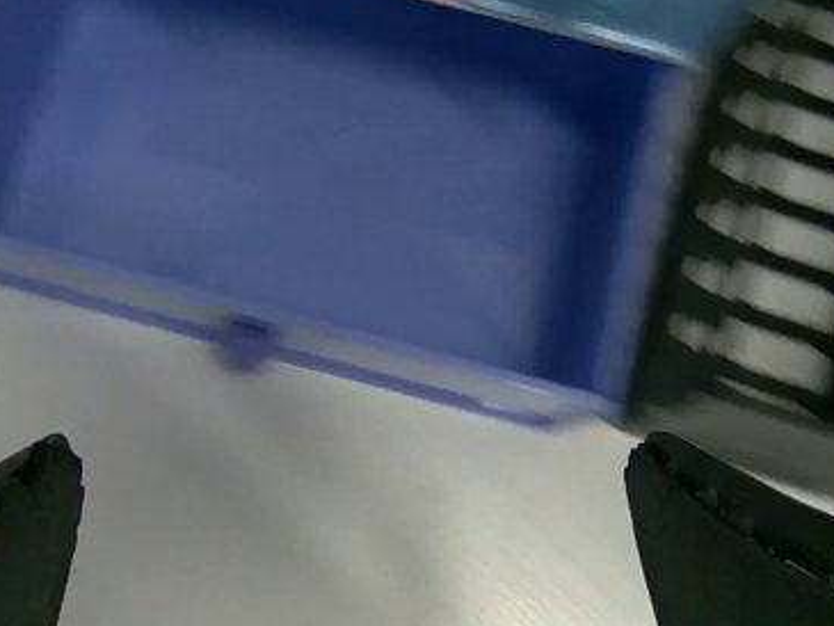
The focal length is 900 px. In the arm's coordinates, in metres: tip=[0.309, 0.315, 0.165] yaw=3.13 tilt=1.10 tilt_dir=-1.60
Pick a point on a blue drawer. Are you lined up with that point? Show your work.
Blue drawer: at (309, 193)
Going straight down, the gripper lands at: (344, 503)
Offset right in the picture ≈ -0.013 m
Offset up in the picture ≈ 0.116 m
Picture right, in the arm's axes = (cos(yaw), sin(yaw)) = (cos(3.13), sin(3.13)) = (-1.000, 0.012)
Picture up, in the arm's axes = (-sin(yaw), cos(yaw)) = (-0.012, -1.000)
Move = offset right · picture right + offset up · picture up = -0.013 · (-1.000, 0.012) + 0.116 · (-0.012, -1.000) = (0.012, -0.116) m
New position = tip + move = (0.309, 0.315) + (0.012, -0.116) = (0.321, 0.199) m
Distance to move = √(0.012² + (-0.116)²) = 0.117 m
Lined up (within 0.02 m)? 0.117 ≥ 0.02, so no
